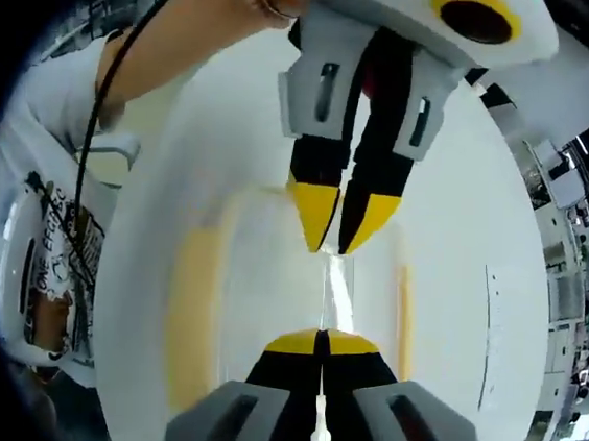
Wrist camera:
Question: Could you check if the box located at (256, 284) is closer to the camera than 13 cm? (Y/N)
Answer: N.

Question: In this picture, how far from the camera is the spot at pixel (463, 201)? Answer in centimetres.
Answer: 33.1 cm.

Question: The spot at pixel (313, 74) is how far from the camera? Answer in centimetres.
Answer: 7.6 cm.

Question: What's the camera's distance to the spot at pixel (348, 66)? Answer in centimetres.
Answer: 7.3 cm.

